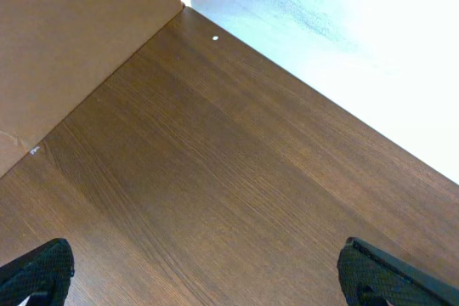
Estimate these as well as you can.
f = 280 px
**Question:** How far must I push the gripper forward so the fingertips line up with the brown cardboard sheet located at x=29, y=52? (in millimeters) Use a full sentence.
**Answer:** Along where the gripper points, the separation between its tips and the brown cardboard sheet located at x=29, y=52 is 345 millimeters.

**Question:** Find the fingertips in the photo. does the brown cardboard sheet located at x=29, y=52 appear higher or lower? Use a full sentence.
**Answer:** The brown cardboard sheet located at x=29, y=52 is higher in the photo.

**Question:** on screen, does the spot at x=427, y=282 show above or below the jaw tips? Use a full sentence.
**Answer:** In the picture, the spot at x=427, y=282 is below the jaw tips.

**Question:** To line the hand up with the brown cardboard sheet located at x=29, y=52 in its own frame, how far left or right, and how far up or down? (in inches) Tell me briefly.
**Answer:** You'd move 10.3 inches left and 1.2 inches up.

